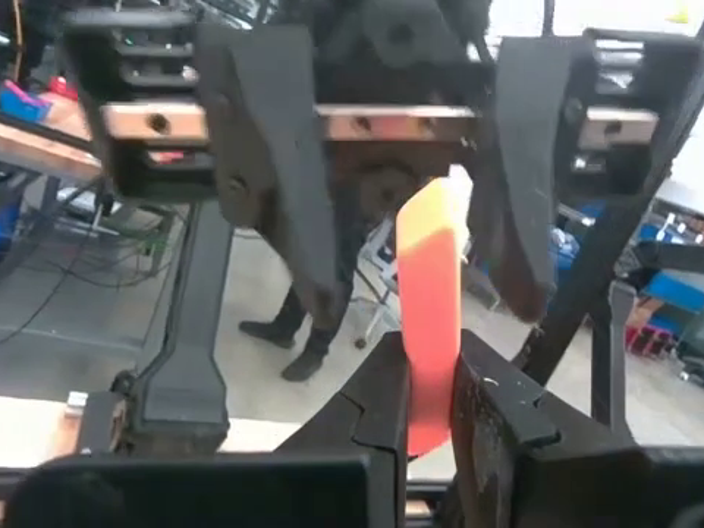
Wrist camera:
which is deeper the spot at pixel (6, 260) or the orange stick at (430, 301)
Answer:
the spot at pixel (6, 260)
which is deeper the spot at pixel (24, 112) or the spot at pixel (154, 232)
Answer:
the spot at pixel (154, 232)
which is deeper the spot at pixel (109, 357) or the spot at pixel (31, 216)
Answer:
the spot at pixel (31, 216)
which is deeper the spot at pixel (506, 172) or the spot at pixel (437, 319)
Answer:
the spot at pixel (506, 172)
what is distance between the orange stick at (430, 301) and the spot at pixel (506, 172)
Answer:
4 cm
The spot at pixel (24, 112) is how far from the spot at pixel (31, 216)?
Answer:
97 cm
Q: distance between the spot at pixel (109, 357) and the spot at pixel (6, 260)?
Answer:
65 cm
